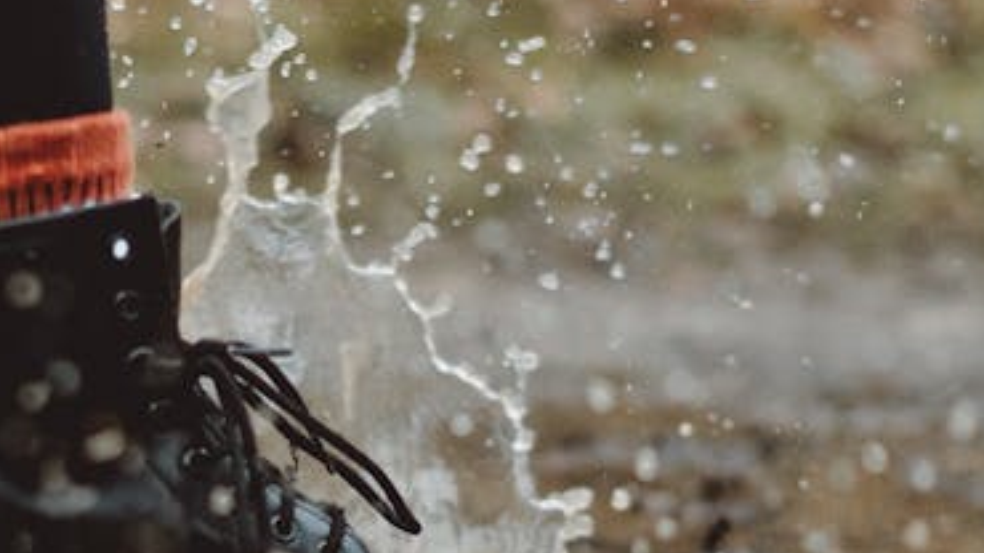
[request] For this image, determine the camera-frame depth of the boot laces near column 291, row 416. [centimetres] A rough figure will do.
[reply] 138 centimetres.
